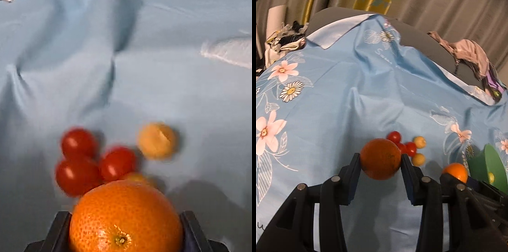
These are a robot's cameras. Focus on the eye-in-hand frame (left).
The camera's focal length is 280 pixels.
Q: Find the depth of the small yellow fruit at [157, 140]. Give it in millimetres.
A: 191
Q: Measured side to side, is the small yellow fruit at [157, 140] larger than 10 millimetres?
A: yes
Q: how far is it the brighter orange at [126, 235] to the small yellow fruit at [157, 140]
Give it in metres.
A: 0.107
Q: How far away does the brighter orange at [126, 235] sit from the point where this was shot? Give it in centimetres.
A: 9.2
